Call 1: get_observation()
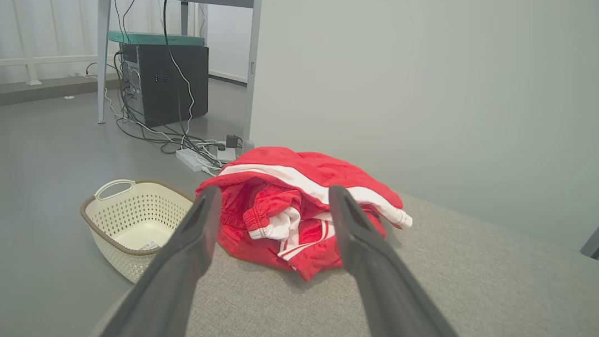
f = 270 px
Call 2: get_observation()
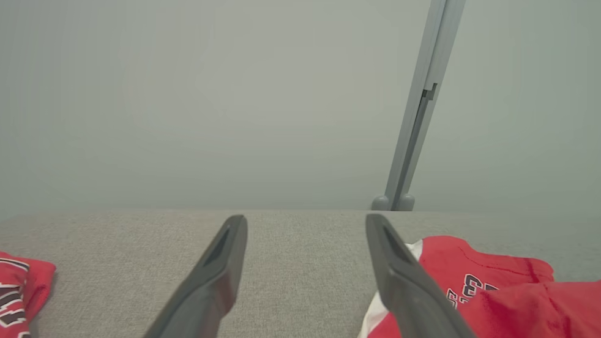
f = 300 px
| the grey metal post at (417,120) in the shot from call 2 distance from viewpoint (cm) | 66.6 |
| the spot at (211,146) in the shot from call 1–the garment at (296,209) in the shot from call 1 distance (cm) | 123.4 |
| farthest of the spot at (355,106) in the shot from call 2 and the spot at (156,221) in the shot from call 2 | spot at (355,106) in the shot from call 2 |
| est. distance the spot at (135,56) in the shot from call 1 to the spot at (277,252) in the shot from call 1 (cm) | 150.1 |
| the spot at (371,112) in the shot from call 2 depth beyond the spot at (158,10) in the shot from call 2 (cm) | 10.5 |
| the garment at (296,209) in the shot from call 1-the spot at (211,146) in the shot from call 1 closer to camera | garment at (296,209) in the shot from call 1 |
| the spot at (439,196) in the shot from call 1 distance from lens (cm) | 77.4 |
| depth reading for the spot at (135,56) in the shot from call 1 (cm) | 135.1 |
